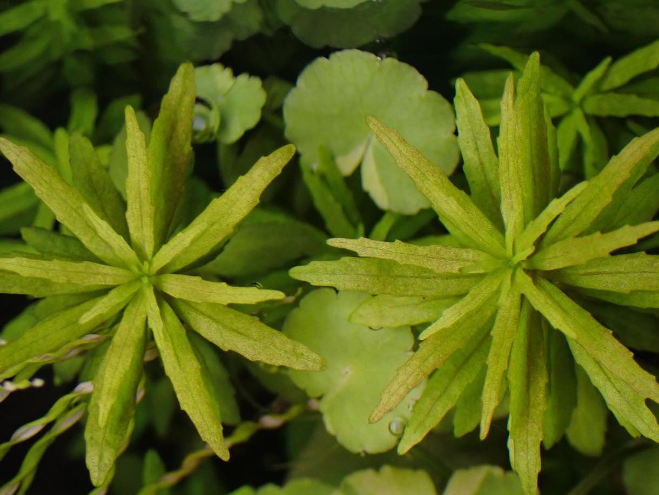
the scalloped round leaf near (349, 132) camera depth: 13.2 cm
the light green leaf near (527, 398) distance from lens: 11.0 cm
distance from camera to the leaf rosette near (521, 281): 10.8 cm
